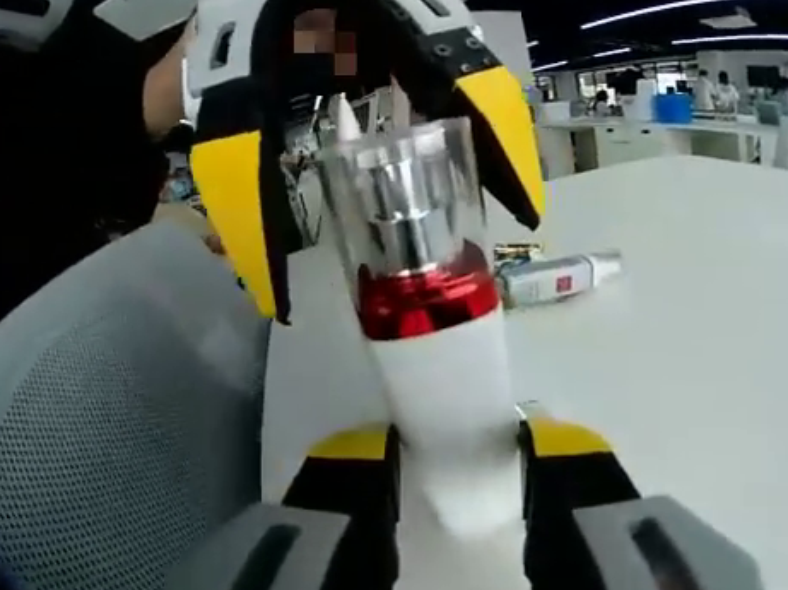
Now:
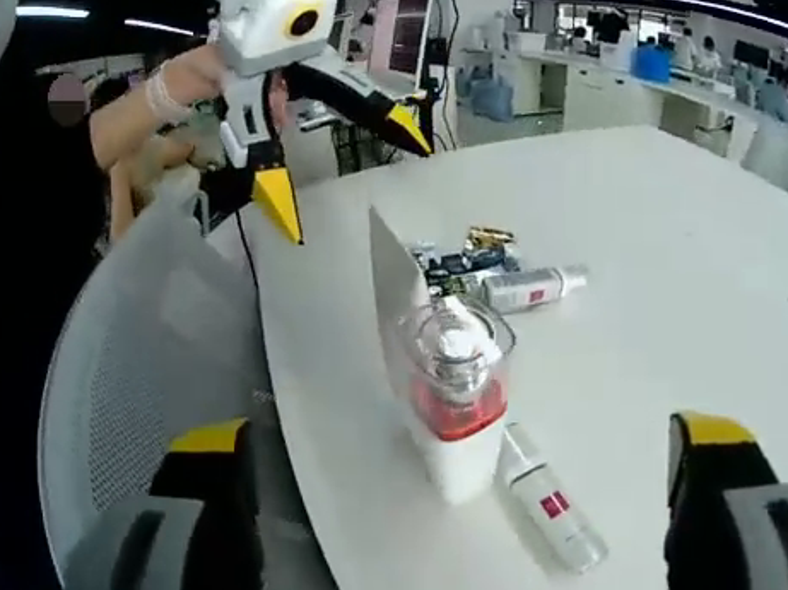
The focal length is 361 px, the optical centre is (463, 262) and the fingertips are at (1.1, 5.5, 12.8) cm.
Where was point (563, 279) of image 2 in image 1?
[593, 264]
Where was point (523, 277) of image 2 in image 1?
[547, 265]
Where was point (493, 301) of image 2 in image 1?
[513, 294]
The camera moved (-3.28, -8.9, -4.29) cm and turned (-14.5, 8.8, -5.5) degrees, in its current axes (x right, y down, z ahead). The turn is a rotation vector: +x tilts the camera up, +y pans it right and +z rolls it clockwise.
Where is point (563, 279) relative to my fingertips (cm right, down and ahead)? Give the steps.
In image 1: (593, 264)
Lens distortion: small
Without the rotation = (593, 264) rotated by (14.5, -8.8, 5.5) degrees = (539, 182)
Disparity in y = 182 - 279 = -97 px
Pixels from centre = 182 - 262 = -80 px
Depth = (focal length * move down - pixels from centre * move ahead) / disparity = (361 * (-8.9) - (-80) * (-4.29)) / (-97) = (-3212.9 - 343.2) / (-97) = -3556.1 / (-97) = 36.7 cm
Right of the camera: about 10.5 cm
Down from the camera: about 1.8 cm
From the fingertips = (right, down, depth) - fingertips = (10.5, 1.8, 36.7) - (1.1, 5.5, 12.8) = (9.4, -3.7, 23.9) cm
Between the fingers? no
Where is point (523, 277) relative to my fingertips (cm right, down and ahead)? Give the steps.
In image 1: (547, 265)
Lens distortion: small
Without the rotation = (547, 265) rotated by (14.5, -8.8, 5.5) degrees = (495, 178)
Disparity in y = 178 - 277 = -99 px
Pixels from centre = 178 - 262 = -84 px
Depth = (focal length * move down - pixels from centre * move ahead) / disparity = (361 * (-8.9) - (-84) * (-4.29)) / (-99) = (-3212.9 - 360.36) / (-99) = -3573.26 / (-99) = 36.1 cm
Right of the camera = (x - centre x) * depth / focal length = (523 - 463) * 36.1 / 361 = 6.0 cm
Down from the camera = (y - centre y) * depth / focal length = (277 - 262) * 36.1 / 361 = 1.5 cm
From the fingertips = (right, down, depth) - fingertips = (6.0, 1.5, 36.1) - (1.1, 5.5, 12.8) = (4.9, -4.0, 23.3) cm
Between the fingers? no
